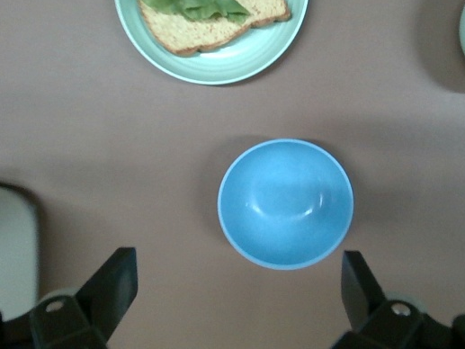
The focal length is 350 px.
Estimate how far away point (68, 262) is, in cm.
41.9
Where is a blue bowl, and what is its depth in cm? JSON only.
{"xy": [286, 201], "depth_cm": 39.6}
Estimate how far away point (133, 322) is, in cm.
42.7
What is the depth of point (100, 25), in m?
0.384
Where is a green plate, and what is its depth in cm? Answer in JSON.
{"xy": [254, 51], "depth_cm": 37.7}
